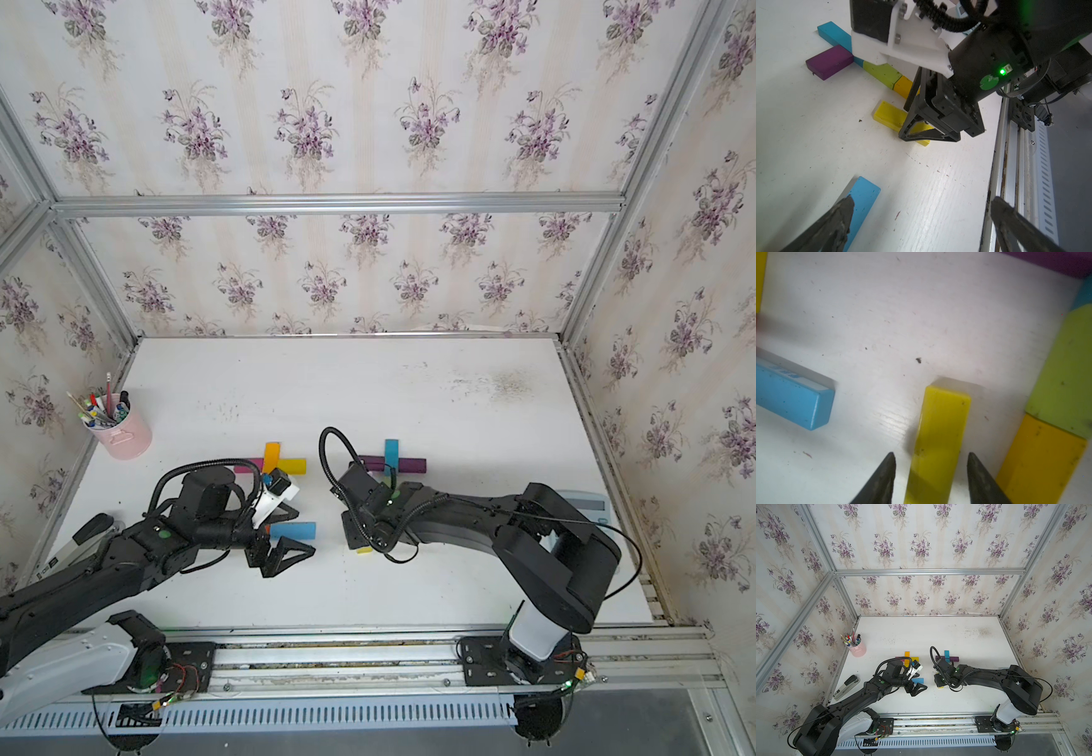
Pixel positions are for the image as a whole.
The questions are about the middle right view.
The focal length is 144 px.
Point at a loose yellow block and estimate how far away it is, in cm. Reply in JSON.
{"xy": [941, 428], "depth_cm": 9.3}
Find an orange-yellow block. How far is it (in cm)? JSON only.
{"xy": [1039, 462], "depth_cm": 8.3}
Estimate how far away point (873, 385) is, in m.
0.109
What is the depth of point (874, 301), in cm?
10.3
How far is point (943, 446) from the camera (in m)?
0.093
